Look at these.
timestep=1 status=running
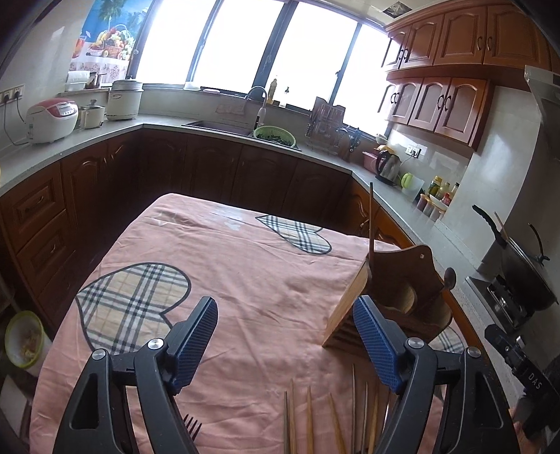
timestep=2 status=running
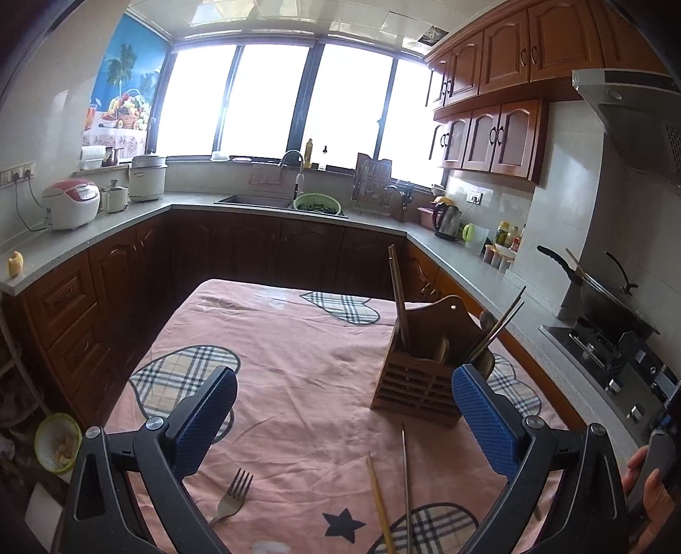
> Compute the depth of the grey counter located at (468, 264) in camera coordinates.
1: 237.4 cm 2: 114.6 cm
2
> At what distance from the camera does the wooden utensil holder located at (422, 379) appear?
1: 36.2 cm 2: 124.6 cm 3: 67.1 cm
1
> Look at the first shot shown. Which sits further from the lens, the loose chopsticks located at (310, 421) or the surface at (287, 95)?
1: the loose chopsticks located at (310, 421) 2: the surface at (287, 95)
2
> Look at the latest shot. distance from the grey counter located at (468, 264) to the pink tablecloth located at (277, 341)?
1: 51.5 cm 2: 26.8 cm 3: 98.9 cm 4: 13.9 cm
3
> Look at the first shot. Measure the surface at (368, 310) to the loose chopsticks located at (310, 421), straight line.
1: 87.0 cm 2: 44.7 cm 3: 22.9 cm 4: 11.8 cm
3
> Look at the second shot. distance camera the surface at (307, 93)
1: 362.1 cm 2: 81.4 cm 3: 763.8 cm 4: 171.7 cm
4
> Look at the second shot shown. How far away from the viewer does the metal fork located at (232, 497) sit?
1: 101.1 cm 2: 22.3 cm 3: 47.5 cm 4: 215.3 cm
2
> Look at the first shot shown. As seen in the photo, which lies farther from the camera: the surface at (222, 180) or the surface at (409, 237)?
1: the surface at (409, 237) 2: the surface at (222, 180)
2
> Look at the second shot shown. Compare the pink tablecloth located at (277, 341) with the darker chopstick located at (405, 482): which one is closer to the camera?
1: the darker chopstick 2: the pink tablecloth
1
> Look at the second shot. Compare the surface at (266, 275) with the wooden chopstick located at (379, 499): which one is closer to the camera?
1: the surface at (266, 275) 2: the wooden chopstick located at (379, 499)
2
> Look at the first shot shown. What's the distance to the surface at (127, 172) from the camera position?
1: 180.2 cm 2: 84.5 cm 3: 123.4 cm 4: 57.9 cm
3
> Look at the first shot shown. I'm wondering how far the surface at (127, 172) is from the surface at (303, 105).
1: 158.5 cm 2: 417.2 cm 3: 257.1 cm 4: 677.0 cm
1
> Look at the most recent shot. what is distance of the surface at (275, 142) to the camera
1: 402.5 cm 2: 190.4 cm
2
